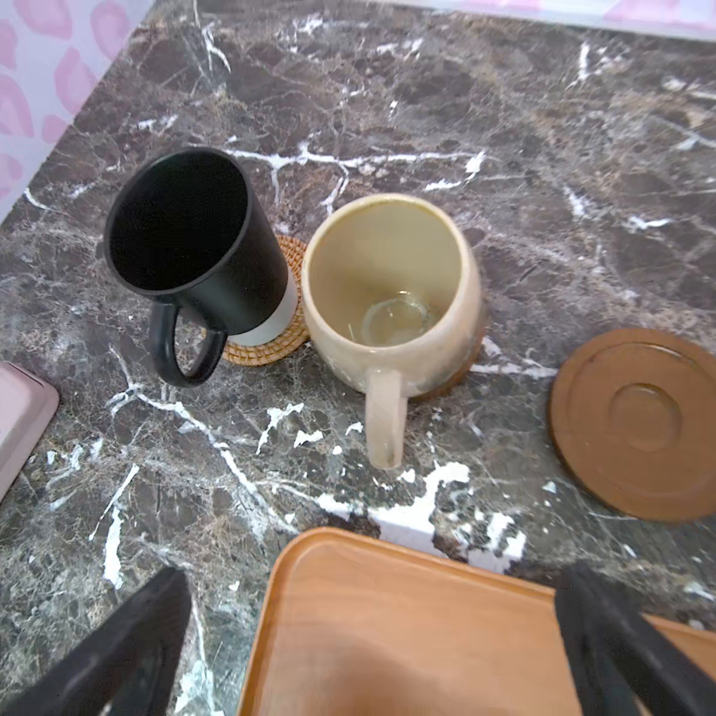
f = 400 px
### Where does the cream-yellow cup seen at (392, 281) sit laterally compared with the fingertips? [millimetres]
Just about 19 millimetres right.

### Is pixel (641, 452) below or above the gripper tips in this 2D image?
Pixel (641, 452) appears above the gripper tips in the 2D image.

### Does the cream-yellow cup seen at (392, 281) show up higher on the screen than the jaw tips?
Yes.

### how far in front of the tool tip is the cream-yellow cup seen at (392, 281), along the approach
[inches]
8.3 inches forward.

